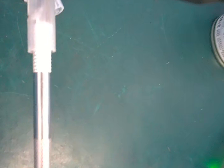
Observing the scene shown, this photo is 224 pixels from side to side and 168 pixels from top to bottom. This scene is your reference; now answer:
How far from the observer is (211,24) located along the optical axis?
300 millimetres

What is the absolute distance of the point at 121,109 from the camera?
207 mm

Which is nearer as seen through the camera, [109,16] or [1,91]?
[1,91]

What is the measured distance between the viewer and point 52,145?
163 mm

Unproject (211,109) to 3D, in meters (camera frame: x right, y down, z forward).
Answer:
(0.102, 0.027, 0.281)

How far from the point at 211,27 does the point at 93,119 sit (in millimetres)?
190

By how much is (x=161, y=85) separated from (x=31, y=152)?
147mm

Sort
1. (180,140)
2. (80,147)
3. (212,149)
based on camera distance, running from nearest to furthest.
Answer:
(80,147) → (180,140) → (212,149)

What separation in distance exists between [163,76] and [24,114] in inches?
5.89

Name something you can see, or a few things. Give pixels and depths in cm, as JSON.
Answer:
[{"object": "silver knife", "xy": [41, 126], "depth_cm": 8.4}, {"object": "green mat", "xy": [118, 111], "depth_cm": 20.5}]

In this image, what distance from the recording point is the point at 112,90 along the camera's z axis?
203mm

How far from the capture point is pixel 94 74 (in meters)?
0.194

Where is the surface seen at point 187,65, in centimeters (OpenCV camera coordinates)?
(7.5, -1.8, 26.7)

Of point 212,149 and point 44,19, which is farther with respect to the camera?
point 212,149

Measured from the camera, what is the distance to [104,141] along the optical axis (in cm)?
19.3

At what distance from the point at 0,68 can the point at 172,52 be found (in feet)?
0.601

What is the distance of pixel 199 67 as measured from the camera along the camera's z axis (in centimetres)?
27.8

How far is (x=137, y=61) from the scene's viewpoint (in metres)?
0.225
